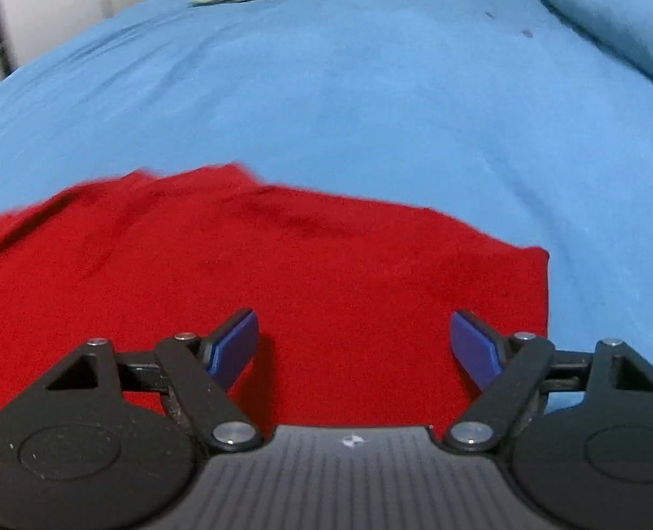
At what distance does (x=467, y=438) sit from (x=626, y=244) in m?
0.18

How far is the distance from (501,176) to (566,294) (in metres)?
0.10

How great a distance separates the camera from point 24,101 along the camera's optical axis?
505mm

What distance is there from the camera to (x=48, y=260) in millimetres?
205

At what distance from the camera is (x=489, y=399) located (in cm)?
6.8

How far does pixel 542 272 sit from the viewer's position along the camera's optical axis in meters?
0.16

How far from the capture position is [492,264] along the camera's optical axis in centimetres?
15.7

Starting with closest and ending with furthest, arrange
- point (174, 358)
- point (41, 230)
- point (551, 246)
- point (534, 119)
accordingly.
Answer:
point (174, 358), point (551, 246), point (41, 230), point (534, 119)

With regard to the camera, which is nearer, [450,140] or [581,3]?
[450,140]

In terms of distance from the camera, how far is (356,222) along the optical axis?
203 mm

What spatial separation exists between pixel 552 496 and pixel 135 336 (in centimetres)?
15.5

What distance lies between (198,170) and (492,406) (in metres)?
0.24

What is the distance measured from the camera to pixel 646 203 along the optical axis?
193 mm

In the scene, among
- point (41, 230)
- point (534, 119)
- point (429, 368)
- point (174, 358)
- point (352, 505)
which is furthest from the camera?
point (534, 119)

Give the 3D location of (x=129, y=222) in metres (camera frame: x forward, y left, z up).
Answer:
(0.226, 0.122, 0.024)

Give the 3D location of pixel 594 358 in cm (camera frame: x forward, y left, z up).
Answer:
(7.5, -6.0, -2.3)

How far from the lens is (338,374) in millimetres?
136

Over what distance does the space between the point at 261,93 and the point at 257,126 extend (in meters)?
0.08

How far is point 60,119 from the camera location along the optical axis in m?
0.41

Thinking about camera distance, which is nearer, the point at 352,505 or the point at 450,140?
the point at 352,505

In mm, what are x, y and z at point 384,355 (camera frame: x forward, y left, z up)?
(139, -20, -32)

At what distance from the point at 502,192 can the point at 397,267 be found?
0.10 metres

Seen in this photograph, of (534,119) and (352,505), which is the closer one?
(352,505)
